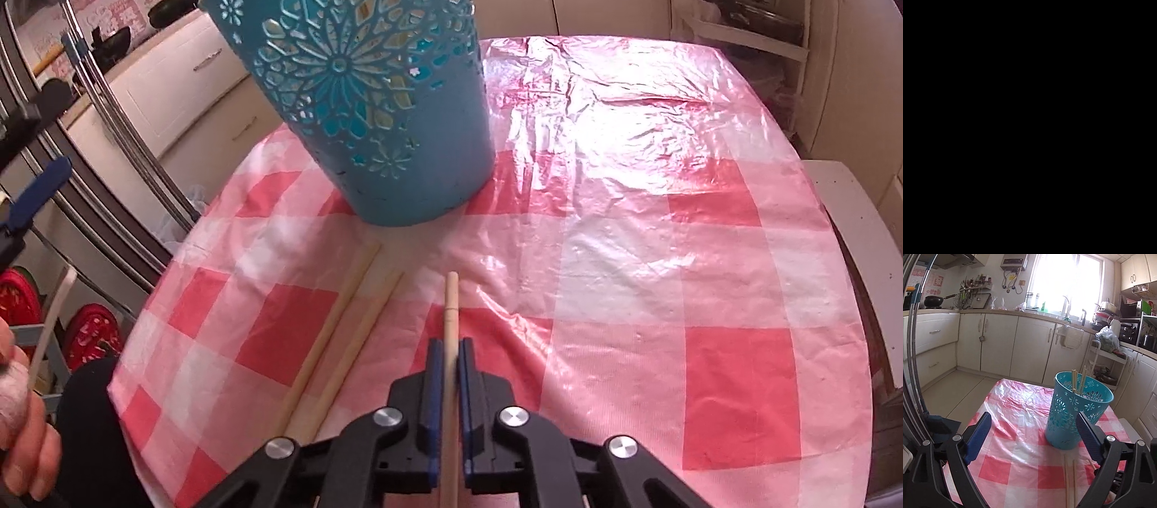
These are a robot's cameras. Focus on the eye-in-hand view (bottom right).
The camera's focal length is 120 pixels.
Prompt: how far is the basket @ (1065, 414) from the spot at pixel (946, 437) in real life
Reply in plain English.
Response: Best guess: 64.5 cm.

Prompt: how far is the spot at pixel (1001, 375) from the spot at pixel (1026, 474) in real life
Reply in plain English.
Response: Best guess: 123.2 cm.

Prompt: how far is the spot at pixel (969, 329) from the spot at pixel (1042, 480) in real life
Reply in plain English.
Response: Best guess: 141.4 cm.

Prompt: how far is the spot at pixel (953, 343) from the spot at pixel (968, 335) in real life
Reply in plain English.
Response: Best guess: 22.4 cm.

Prompt: How far off is the basket @ (1065, 414) from whoever took this picture? Reply in plain English.
Response: 20.9 cm from the camera.

Prompt: Guess how far the spot at pixel (1026, 474) is from the lens. Reply in plain English.
Response: 18.0 cm, roughly.

Prompt: Camera-to-spot at pixel (1001, 375) range? Reply in plain English.
Response: About 134.6 cm from the camera.

Prompt: From the camera's point of view, how much farther is the spot at pixel (968, 335) than the spot at pixel (946, 437)? Reply in plain English.
Response: Approximately 67.3 cm.

